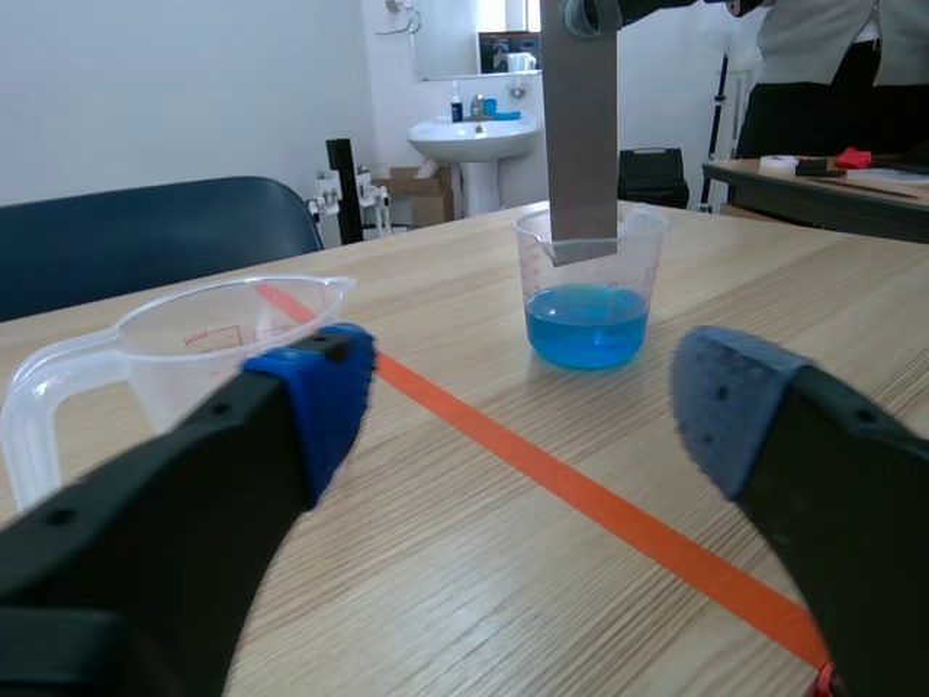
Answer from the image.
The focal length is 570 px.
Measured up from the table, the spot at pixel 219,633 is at 96 millimetres.
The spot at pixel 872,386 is 0 millimetres above the table.
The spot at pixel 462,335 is 0 millimetres above the table.
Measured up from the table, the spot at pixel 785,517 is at 100 millimetres.
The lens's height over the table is 166 millimetres.
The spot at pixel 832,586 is 96 millimetres above the table.
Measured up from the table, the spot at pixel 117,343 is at 83 millimetres.
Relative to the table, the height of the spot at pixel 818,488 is 109 millimetres.
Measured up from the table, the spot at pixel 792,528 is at 99 millimetres.
